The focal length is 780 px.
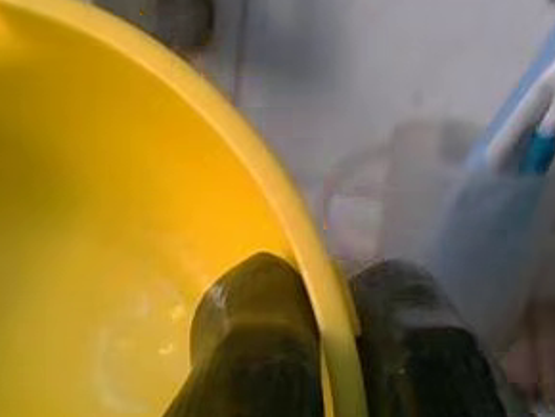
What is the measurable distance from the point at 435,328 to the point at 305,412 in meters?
0.016

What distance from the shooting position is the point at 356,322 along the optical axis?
0.257 feet

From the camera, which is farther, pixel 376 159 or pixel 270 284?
pixel 376 159

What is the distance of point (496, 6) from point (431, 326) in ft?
0.906

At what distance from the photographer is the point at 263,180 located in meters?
0.081

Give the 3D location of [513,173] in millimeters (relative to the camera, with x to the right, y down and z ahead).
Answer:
(84, -12, 277)

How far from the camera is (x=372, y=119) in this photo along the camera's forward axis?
34.8 cm

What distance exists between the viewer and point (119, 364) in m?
0.130

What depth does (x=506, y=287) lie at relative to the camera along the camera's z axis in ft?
0.967

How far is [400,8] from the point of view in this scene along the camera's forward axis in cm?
33.1

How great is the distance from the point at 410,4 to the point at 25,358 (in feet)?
0.807

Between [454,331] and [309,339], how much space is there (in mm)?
14

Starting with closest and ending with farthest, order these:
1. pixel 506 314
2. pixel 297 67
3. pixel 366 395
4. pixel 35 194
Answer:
pixel 366 395 < pixel 35 194 < pixel 506 314 < pixel 297 67

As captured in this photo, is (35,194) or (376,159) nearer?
(35,194)

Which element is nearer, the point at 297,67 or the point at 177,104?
the point at 177,104

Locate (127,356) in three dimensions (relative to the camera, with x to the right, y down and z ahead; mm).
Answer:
(-26, 25, 129)

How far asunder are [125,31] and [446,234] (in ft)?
0.723

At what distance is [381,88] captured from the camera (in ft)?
1.126

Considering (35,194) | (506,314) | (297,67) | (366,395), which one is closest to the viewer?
(366,395)

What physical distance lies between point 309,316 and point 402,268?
0.016 metres

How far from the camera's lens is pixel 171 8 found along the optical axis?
0.303 metres

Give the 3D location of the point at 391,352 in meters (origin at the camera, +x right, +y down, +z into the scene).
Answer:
(0.011, 0.013, 0.071)

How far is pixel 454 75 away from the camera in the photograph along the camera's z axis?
0.334 meters
